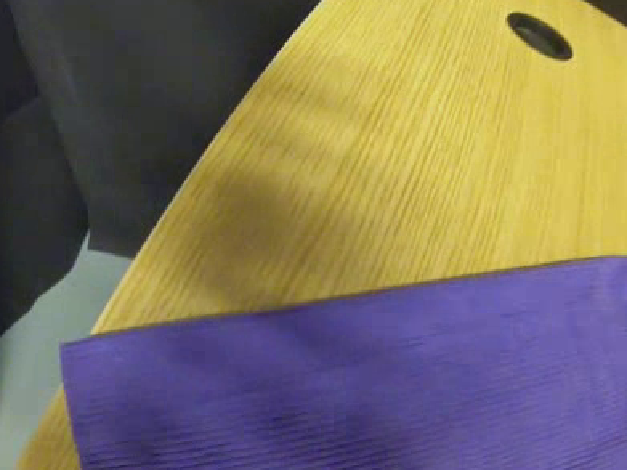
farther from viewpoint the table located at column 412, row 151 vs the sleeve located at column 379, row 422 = the table
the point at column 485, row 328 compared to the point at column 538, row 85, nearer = the point at column 485, row 328
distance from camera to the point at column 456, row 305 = 0.214 m
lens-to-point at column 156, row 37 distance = 0.569 m
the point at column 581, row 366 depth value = 0.217 m
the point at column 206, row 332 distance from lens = 0.183 m
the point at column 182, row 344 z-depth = 0.178 m
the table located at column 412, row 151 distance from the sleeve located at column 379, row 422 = 0.150 m
